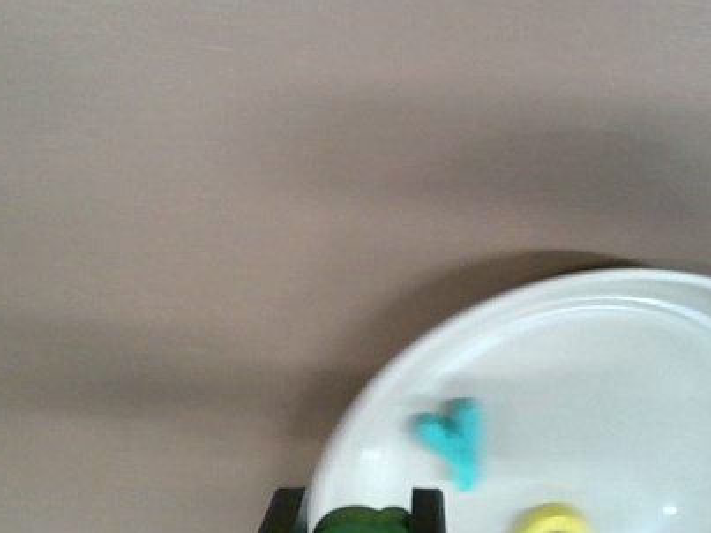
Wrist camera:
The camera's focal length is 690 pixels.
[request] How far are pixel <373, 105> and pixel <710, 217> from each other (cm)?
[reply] 12.0 centimetres
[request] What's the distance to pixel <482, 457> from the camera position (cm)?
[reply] 24.7 centimetres
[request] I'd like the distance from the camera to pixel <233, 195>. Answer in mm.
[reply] 218 millimetres
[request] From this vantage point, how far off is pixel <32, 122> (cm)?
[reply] 21.0 centimetres
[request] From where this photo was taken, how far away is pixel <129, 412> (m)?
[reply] 0.245 metres
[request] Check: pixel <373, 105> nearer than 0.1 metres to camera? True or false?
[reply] false
